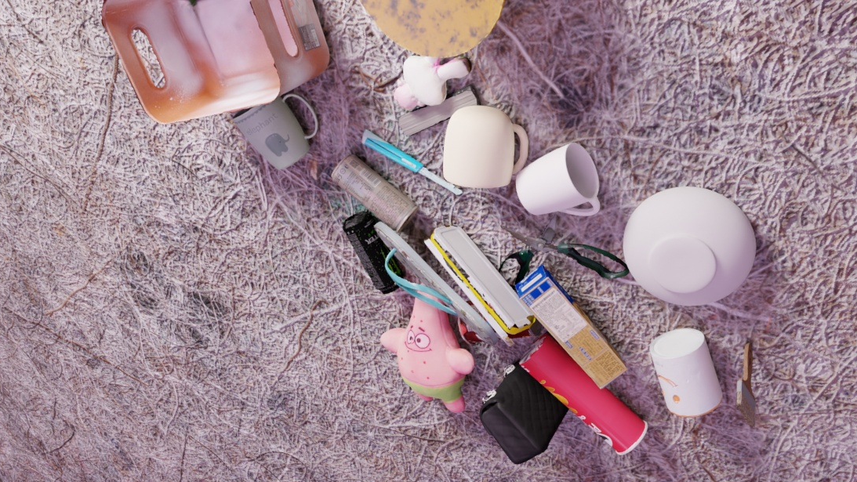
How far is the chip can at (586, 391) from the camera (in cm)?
115.8
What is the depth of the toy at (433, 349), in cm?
121.3
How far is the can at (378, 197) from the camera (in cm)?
112.2
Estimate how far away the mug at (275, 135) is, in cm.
111.6
